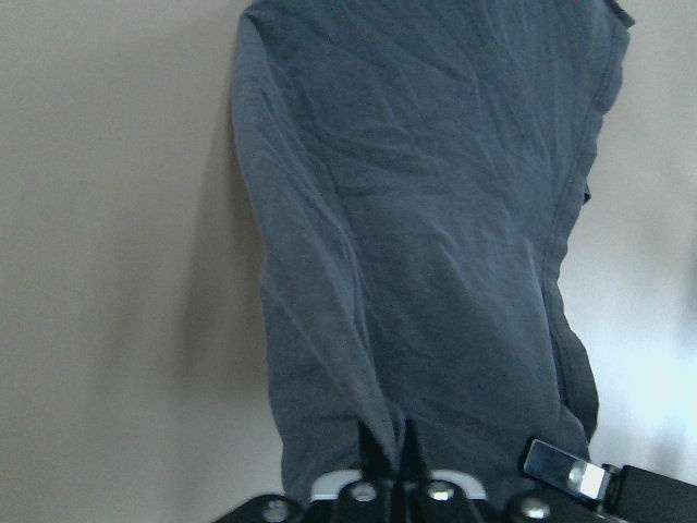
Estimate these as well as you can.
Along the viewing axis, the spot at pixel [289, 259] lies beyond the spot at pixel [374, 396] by 2.4cm.
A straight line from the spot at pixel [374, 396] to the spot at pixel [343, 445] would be 1.5cm long.
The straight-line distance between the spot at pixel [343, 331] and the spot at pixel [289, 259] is 3.1cm.
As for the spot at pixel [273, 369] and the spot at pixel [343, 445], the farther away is the spot at pixel [273, 369].
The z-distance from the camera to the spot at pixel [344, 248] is 20.5cm.
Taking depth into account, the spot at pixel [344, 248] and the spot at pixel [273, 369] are 6.3cm apart.
